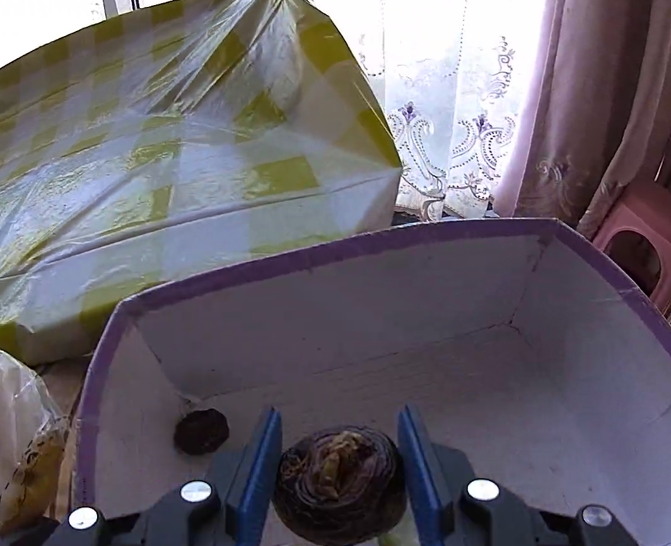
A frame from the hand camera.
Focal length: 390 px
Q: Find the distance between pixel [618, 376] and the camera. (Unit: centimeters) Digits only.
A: 20.7
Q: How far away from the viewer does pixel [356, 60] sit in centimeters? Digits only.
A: 30.6
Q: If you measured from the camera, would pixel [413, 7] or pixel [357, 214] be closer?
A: pixel [357, 214]
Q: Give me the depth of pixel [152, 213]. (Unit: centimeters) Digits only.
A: 26.8
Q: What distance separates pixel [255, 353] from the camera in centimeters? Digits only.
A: 25.3
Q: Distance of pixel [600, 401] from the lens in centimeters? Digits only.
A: 22.3
